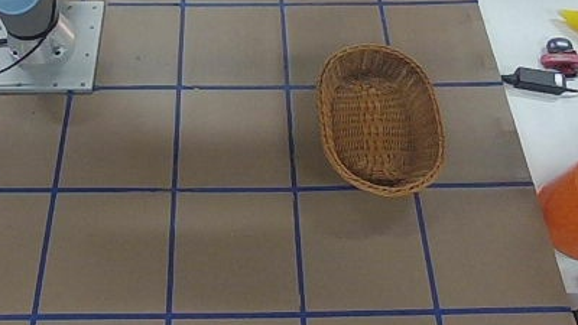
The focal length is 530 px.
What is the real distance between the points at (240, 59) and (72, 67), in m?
0.380
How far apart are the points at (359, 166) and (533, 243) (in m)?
0.350
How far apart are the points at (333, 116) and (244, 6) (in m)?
0.368
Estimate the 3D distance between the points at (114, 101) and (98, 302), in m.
0.423
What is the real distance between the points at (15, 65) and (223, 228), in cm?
58.9
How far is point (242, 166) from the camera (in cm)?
109.0
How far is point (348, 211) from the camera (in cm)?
103.9
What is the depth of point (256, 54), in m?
1.229
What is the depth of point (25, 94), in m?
1.179
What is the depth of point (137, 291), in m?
0.969
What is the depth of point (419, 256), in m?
0.996
